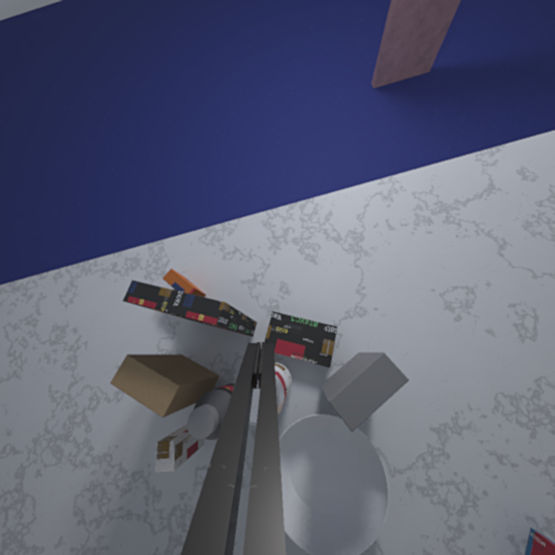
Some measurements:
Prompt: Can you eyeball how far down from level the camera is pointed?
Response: 70°

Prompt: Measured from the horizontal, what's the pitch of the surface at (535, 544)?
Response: 90°

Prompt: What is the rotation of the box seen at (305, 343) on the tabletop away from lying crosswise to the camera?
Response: 14°

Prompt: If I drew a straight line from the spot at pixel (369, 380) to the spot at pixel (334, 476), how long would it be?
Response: 18 cm

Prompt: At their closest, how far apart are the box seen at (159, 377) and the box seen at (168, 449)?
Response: 3 cm

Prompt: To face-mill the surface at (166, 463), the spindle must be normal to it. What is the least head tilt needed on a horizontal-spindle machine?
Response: 90°

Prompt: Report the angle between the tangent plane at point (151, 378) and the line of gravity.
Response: 90°

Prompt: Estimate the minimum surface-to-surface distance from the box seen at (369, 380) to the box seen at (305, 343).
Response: 1 cm

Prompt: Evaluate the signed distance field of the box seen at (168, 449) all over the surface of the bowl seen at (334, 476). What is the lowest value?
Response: 10 cm

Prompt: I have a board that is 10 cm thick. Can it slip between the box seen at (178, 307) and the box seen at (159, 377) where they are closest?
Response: No

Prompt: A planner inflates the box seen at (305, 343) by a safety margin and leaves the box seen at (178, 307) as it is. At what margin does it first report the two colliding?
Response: 2 cm

